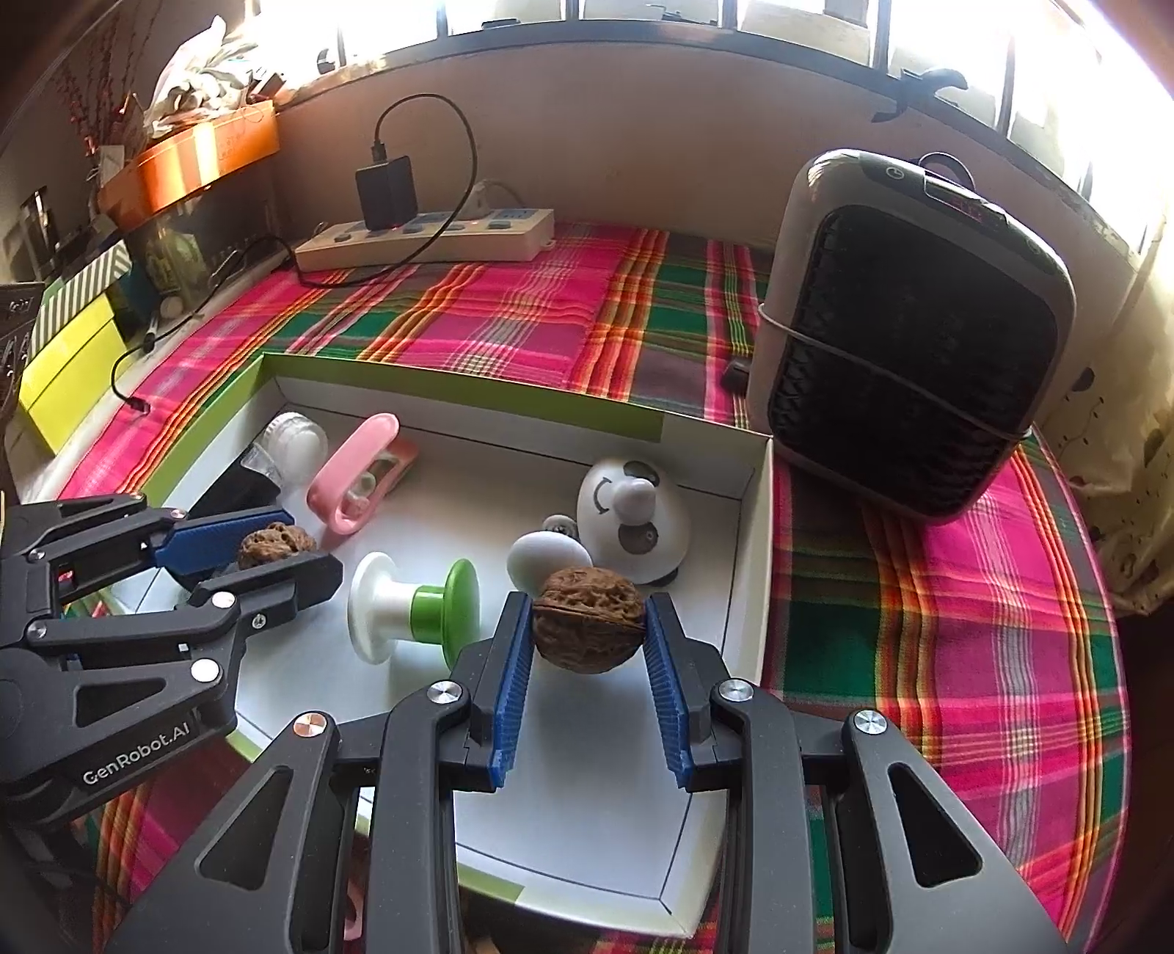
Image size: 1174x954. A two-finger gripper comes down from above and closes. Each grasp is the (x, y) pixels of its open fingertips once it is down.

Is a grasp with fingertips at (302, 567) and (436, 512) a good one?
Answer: No

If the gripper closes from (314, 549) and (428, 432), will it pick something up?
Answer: No

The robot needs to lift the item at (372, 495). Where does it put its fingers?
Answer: [[306, 523], [433, 473]]

